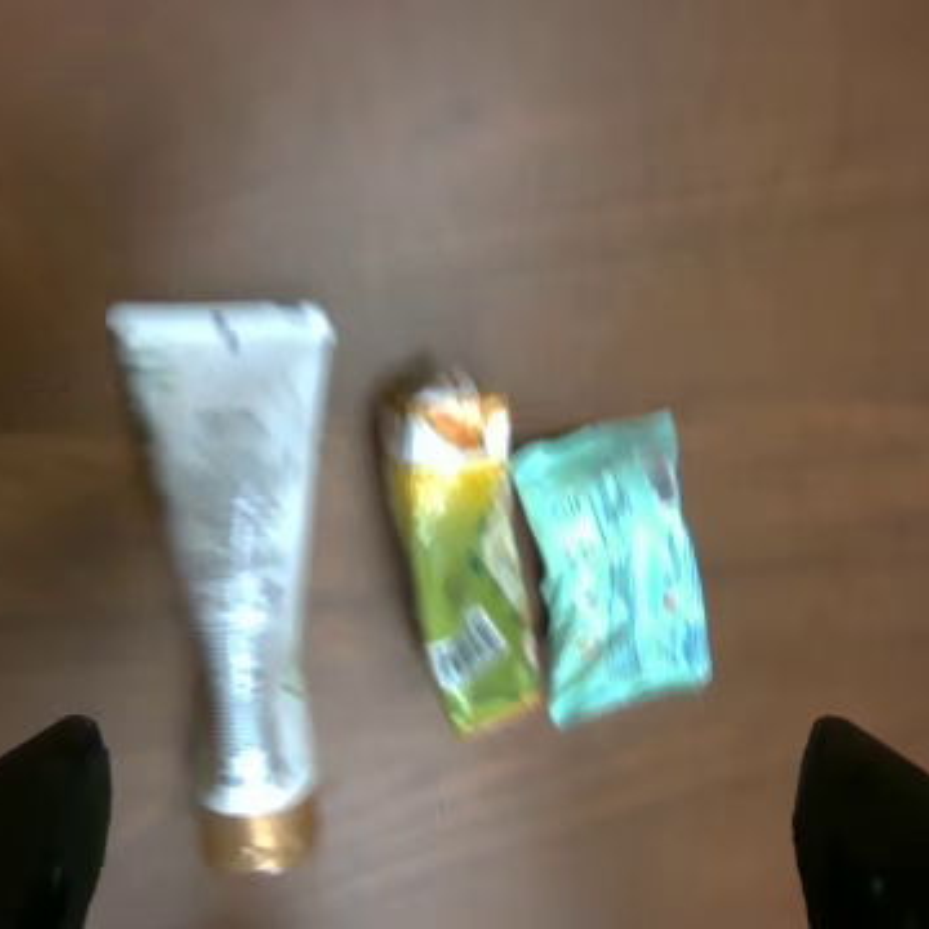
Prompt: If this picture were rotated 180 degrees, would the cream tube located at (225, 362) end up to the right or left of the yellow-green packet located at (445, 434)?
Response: Right.

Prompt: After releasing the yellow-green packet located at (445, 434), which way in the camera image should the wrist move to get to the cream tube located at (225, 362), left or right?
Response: Left.

